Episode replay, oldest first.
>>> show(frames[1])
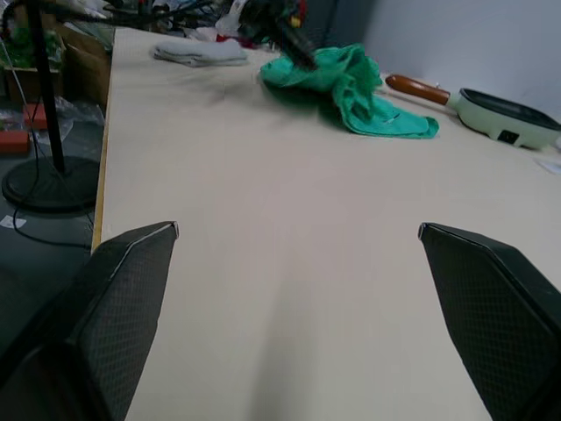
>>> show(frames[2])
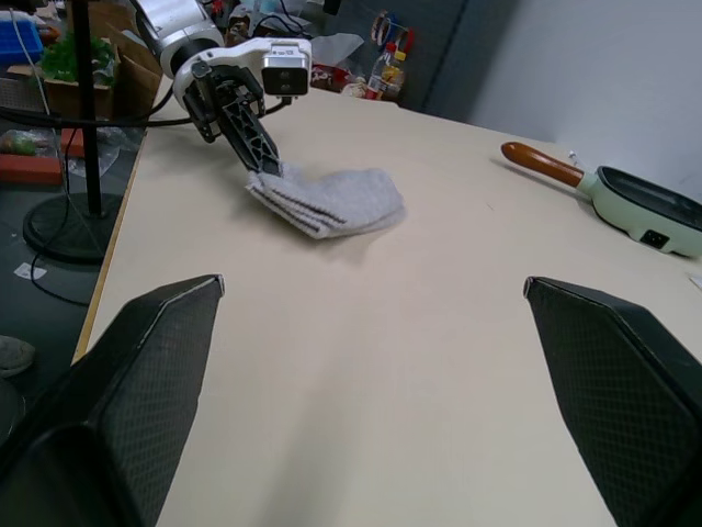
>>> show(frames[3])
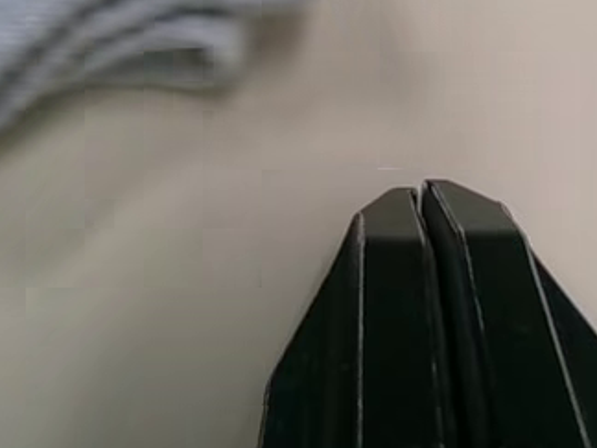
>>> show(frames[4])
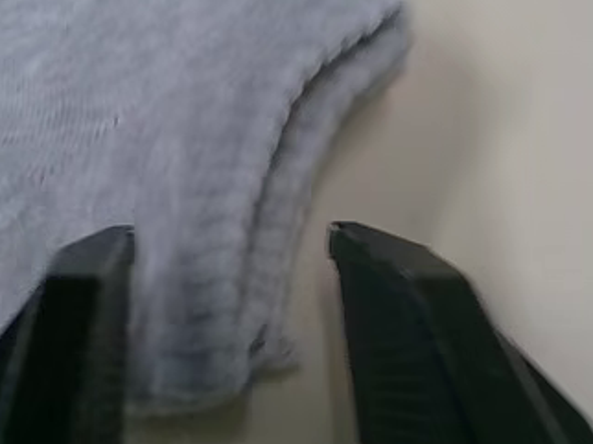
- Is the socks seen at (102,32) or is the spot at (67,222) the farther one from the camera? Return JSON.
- {"estimate": "socks seen at (102,32)"}
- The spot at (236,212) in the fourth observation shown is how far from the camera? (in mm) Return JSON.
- {"estimate_mm": 98}
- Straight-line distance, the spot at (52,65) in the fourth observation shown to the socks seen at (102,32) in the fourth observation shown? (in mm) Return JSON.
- {"estimate_mm": 12}
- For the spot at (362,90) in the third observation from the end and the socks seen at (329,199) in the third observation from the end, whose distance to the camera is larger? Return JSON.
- {"estimate": "spot at (362,90) in the third observation from the end"}
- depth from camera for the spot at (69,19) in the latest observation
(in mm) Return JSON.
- {"estimate_mm": 143}
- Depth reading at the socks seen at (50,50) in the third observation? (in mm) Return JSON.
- {"estimate_mm": 105}
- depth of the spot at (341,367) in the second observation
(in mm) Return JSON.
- {"estimate_mm": 239}
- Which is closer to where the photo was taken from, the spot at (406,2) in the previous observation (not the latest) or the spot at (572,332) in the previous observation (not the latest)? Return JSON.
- {"estimate": "spot at (572,332) in the previous observation (not the latest)"}
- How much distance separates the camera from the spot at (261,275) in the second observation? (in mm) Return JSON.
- {"estimate_mm": 289}
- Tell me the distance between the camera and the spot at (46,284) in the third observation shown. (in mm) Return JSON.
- {"estimate_mm": 108}
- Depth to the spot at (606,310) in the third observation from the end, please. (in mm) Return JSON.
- {"estimate_mm": 74}
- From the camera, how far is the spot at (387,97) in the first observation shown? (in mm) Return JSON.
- {"estimate_mm": 673}
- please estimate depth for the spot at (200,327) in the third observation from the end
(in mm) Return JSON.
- {"estimate_mm": 89}
